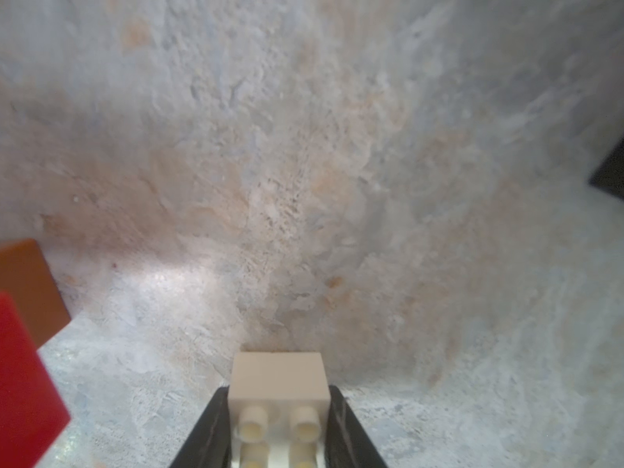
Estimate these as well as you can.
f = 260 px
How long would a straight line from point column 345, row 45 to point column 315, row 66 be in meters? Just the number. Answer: 0.008
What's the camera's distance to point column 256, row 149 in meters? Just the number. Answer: 0.074
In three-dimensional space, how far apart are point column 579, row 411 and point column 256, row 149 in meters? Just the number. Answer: 0.152
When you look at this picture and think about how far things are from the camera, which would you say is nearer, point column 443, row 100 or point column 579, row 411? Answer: point column 443, row 100
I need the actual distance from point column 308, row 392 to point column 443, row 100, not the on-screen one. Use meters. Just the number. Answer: 0.086
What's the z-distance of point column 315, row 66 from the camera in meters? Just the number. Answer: 0.069
